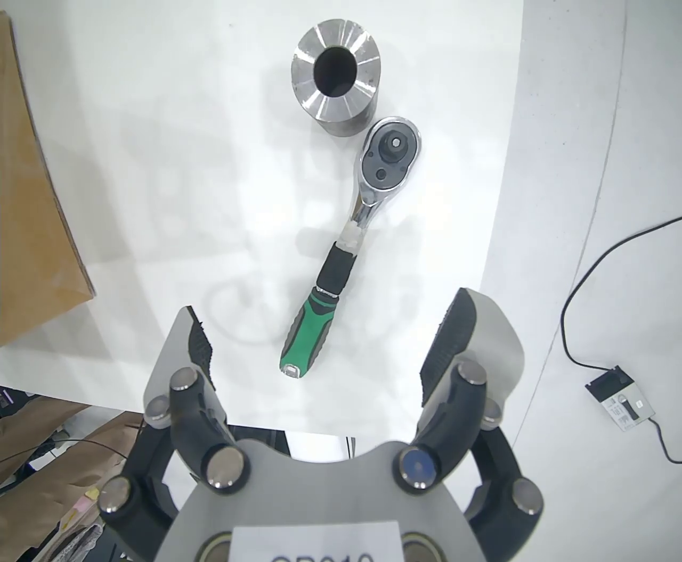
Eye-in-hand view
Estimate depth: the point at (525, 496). 6.3 centimetres, roughly.
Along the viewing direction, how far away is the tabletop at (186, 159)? The camera is 18.0 centimetres from the tabletop at (186, 159).
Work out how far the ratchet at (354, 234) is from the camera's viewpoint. Approximately 16.9 centimetres.
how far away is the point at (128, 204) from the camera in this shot I'd say 20.1 centimetres.
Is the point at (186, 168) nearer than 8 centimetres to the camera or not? No
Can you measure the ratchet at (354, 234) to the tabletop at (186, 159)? Approximately 13.2 centimetres.
